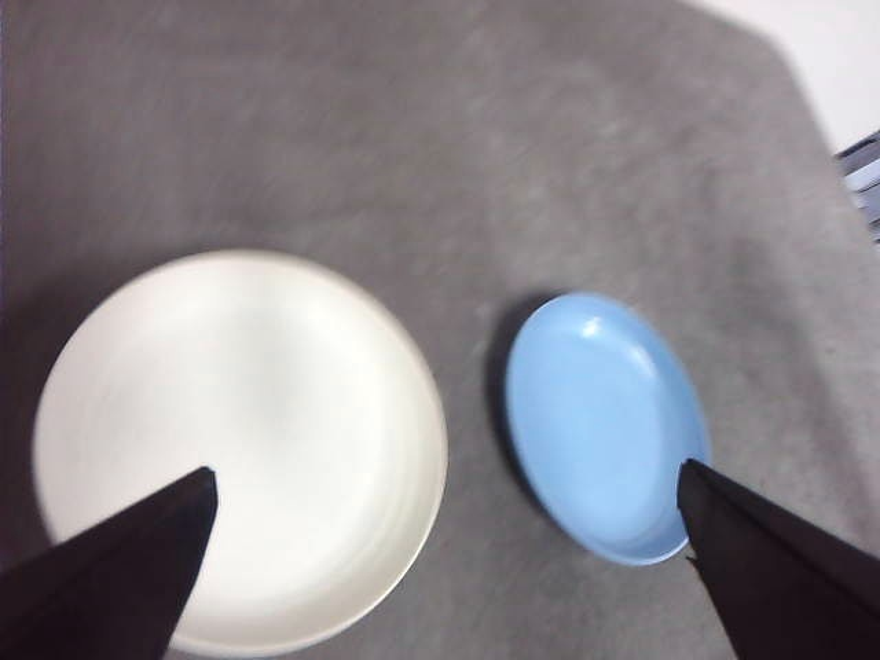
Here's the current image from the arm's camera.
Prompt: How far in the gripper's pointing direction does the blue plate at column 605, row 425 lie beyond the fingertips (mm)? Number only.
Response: 316

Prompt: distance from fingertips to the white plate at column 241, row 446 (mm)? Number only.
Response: 239

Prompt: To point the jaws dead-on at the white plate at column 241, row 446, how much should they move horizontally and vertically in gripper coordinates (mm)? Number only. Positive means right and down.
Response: (-112, 103)

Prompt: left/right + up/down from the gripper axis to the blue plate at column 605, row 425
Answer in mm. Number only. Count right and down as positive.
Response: (117, 164)

